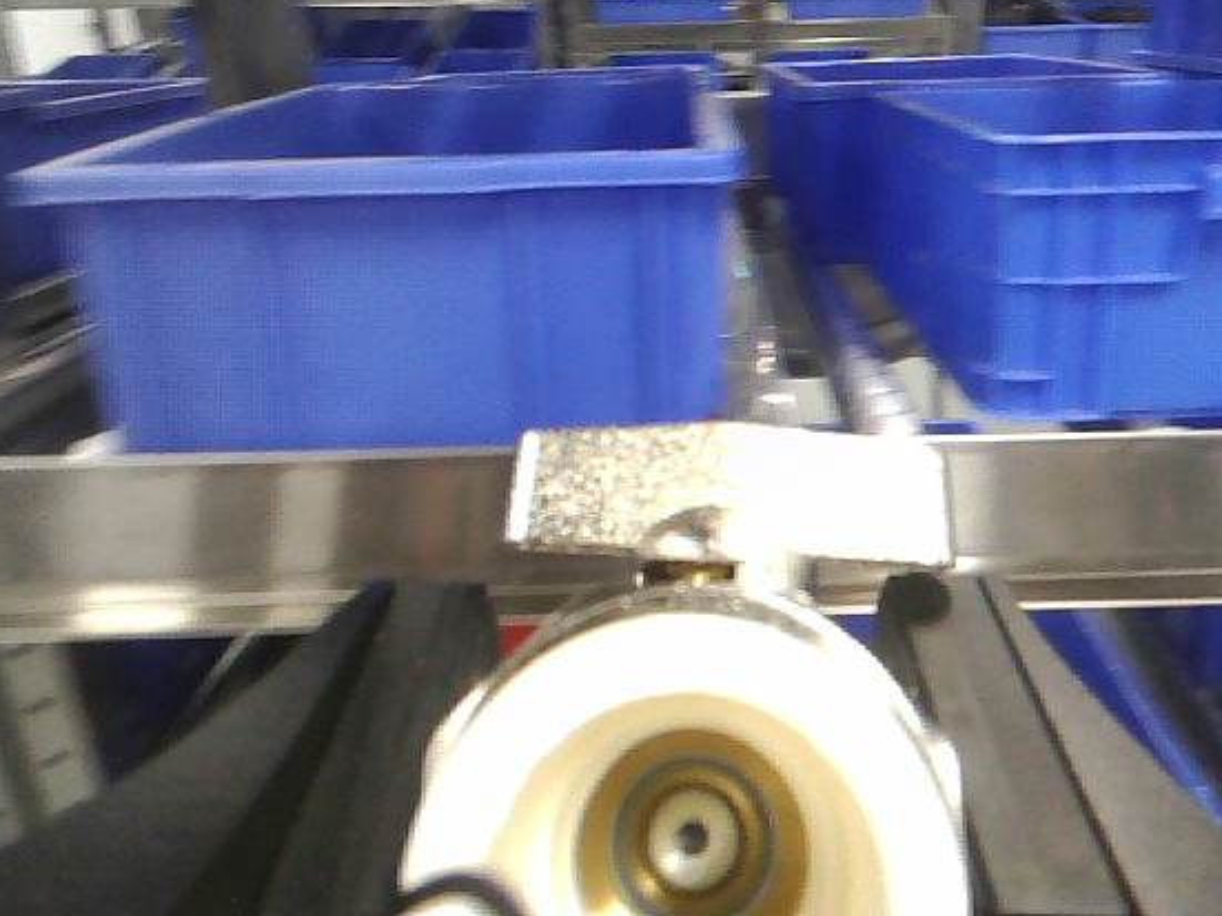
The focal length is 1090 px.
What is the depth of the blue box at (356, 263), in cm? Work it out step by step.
Real size ≈ 31.9 cm
Endpoints: (86, 274), (724, 249)
Size in the image = √((724 - 86)² + (274 - 249)²) = 638 px
Distance = focal length · real size / size in the image = 1090 · 31.9 / 638 = 54.5 cm
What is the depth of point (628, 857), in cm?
10.1
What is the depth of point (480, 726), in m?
0.094
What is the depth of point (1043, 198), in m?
0.587
